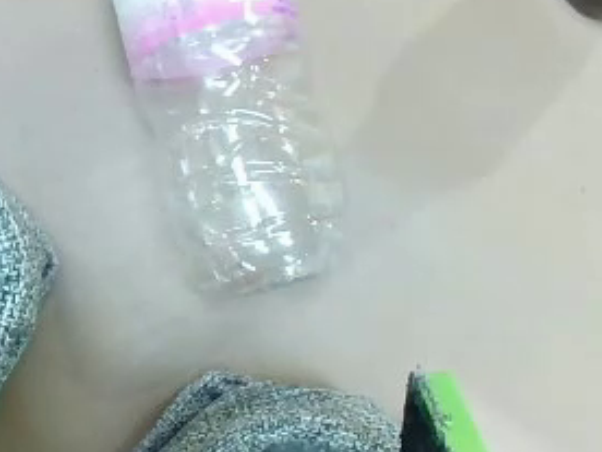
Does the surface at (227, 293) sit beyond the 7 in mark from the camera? Yep.
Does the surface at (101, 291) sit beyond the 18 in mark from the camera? Nope.
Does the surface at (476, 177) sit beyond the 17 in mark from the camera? Nope.
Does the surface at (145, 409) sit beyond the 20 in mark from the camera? Nope.
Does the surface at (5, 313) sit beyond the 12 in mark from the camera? Nope.
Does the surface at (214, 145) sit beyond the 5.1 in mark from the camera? Yep.
